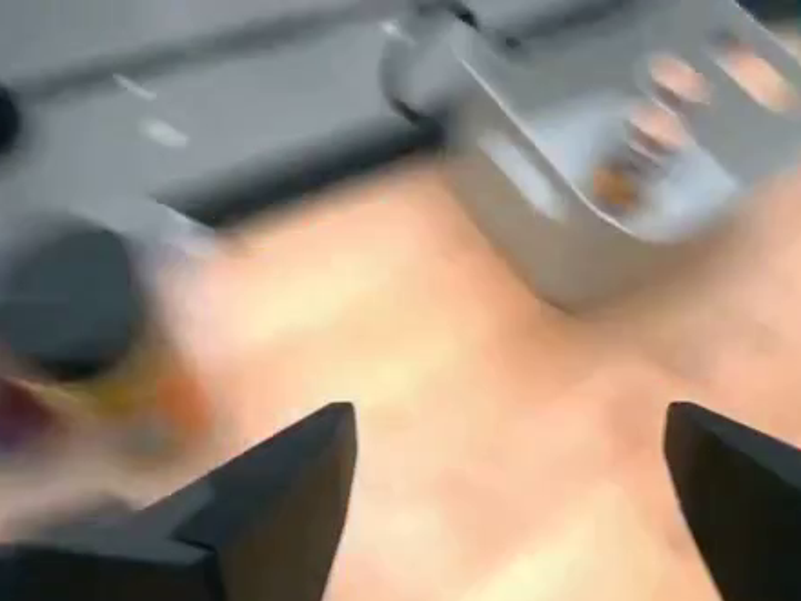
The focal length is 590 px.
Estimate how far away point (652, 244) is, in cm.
25.6
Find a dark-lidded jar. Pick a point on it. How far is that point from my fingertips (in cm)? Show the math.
Where the fingertips would meet: at (507, 436), depth ≈ 11.0 cm
Dark-lidded jar: at (77, 325), depth ≈ 18.0 cm
Ahead = object depth - fingertip depth = 18.0 - 11.0 = 7.0 cm
Right of the fingertips ≈ -12.5 cm
Down from the fingertips ≈ -2.2 cm
Distance = sqrt(ahead^2 + right^2 + down^2) = sqrt(7.0^2 + (-12.5)^2 + (-2.2)^2) = 14.5 cm
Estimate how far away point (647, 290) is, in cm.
32.3
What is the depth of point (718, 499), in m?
0.088
